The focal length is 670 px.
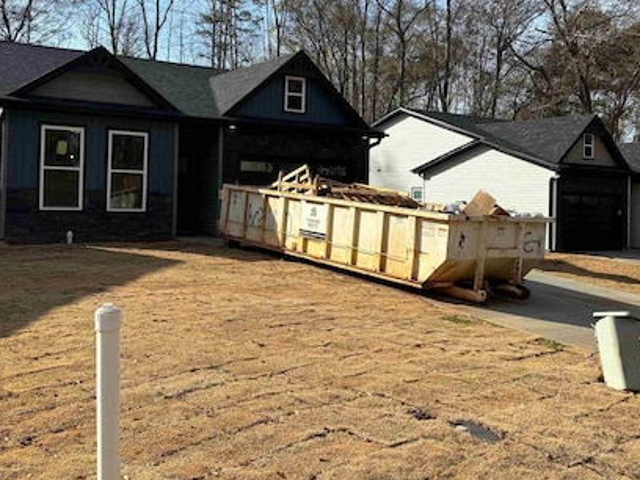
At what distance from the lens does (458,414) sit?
5033 millimetres

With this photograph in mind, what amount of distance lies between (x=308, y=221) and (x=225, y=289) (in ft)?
12.7

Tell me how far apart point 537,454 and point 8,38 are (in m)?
41.0

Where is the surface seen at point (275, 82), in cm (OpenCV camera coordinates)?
(-132, -463, 1929)

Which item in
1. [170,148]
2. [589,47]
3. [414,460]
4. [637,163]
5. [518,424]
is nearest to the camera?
[414,460]

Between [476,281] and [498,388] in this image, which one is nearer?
[498,388]

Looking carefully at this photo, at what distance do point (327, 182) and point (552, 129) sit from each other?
47.6ft

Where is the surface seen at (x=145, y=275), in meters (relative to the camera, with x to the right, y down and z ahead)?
(-2.87, 0.57, 10.89)

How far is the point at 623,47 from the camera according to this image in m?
36.6

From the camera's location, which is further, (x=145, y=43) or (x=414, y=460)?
(x=145, y=43)

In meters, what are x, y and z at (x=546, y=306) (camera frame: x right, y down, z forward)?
(3.77, 1.09, 11.54)

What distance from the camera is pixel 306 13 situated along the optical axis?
37.9 metres

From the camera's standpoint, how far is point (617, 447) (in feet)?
15.6

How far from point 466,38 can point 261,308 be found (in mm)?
35110

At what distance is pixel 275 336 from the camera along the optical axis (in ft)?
23.3

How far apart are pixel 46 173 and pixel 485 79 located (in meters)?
31.8

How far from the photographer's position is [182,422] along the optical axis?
444 centimetres

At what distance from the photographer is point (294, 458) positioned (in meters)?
4.01

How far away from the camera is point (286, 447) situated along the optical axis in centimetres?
415

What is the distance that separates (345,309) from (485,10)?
34.3 m

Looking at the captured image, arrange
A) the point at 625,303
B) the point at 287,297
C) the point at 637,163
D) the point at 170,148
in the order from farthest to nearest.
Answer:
the point at 637,163, the point at 170,148, the point at 625,303, the point at 287,297

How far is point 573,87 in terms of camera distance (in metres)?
38.1
